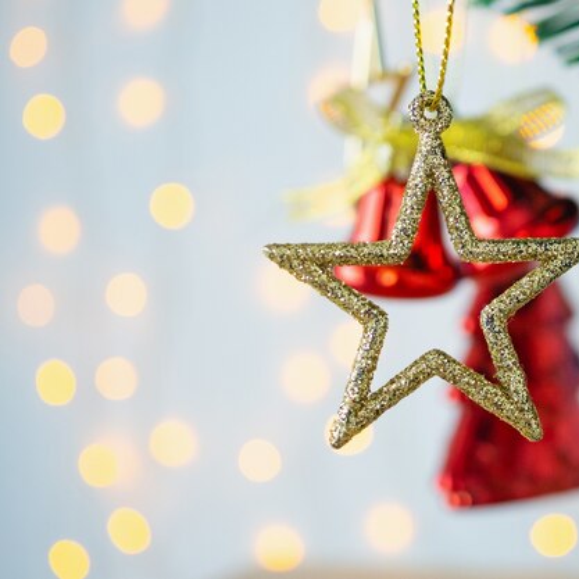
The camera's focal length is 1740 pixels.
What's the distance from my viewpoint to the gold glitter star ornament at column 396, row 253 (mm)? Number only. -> 351
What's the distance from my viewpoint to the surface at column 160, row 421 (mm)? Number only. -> 669
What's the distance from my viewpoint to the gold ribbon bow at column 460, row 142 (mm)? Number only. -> 446
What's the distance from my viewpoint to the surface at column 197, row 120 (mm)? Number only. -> 661
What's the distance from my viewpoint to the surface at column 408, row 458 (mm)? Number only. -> 667
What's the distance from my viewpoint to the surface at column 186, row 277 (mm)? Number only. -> 664
